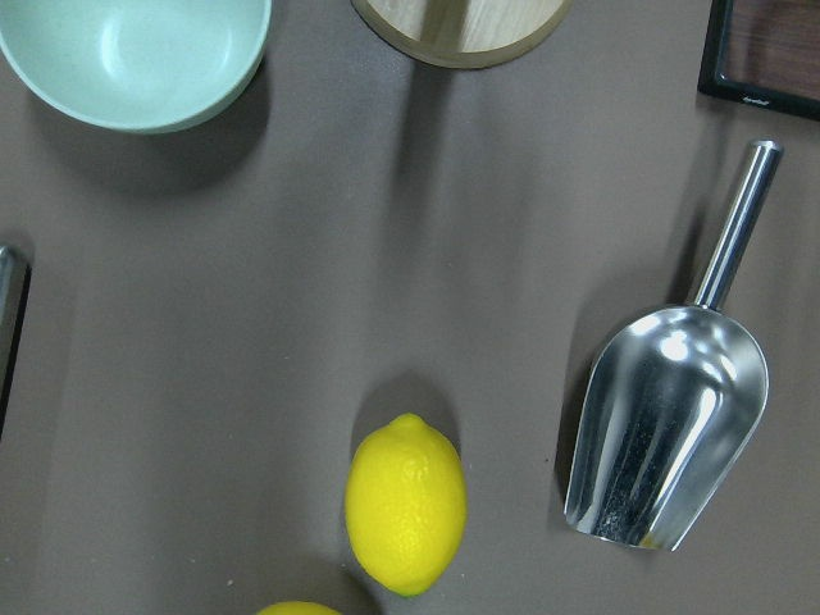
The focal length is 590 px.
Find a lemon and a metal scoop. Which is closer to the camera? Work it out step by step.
Lemon: at (405, 493), depth ≈ 28.8 cm
Metal scoop: at (679, 383), depth ≈ 33.1 cm
Compare the depths: 28.8 < 33.1
Answer: lemon
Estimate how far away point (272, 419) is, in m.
0.345
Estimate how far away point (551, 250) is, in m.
0.360
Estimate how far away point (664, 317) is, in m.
0.322
